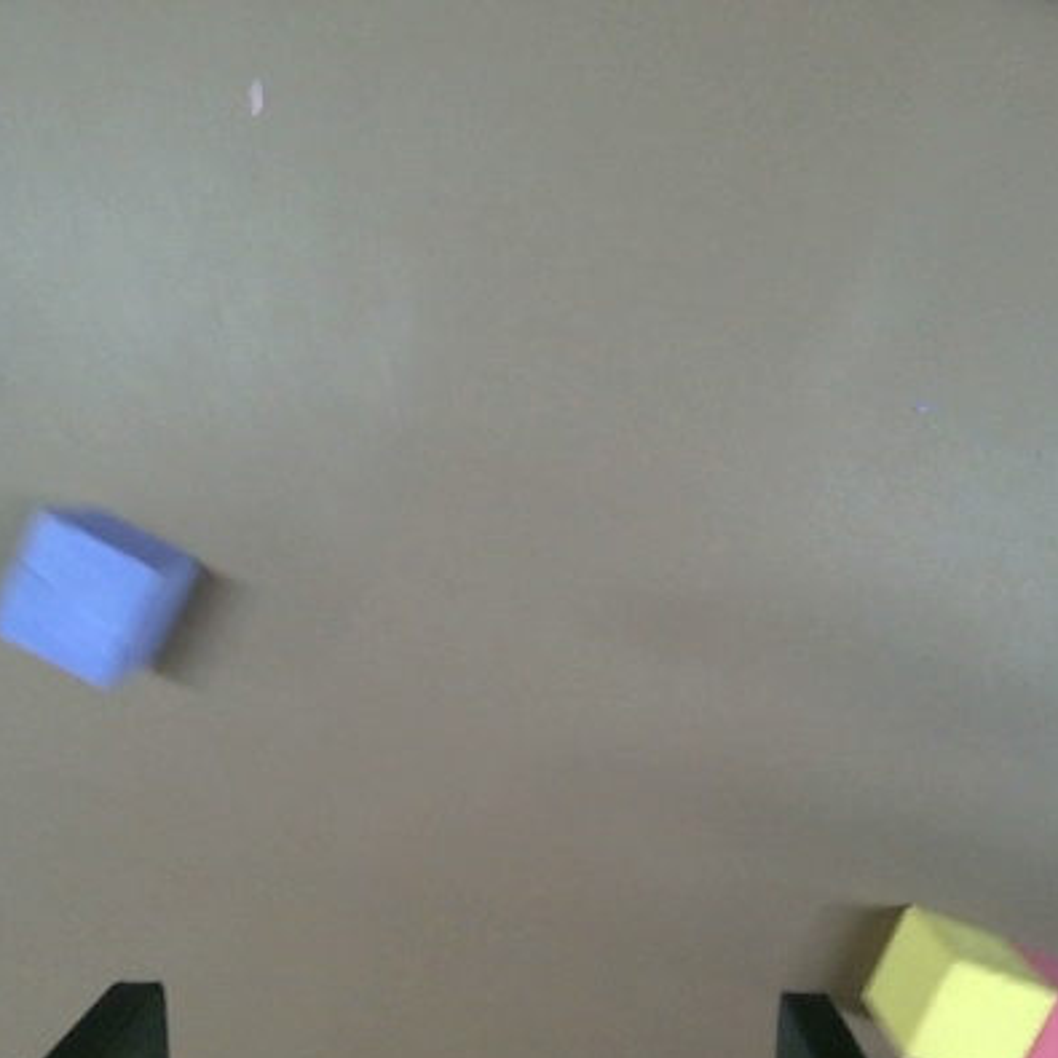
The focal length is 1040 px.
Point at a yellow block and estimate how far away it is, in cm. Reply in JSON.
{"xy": [954, 997], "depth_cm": 51.1}
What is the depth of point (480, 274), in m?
0.504
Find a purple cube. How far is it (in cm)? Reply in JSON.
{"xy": [92, 590], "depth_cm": 47.2}
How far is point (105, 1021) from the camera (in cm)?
13.6
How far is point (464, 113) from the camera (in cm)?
48.9
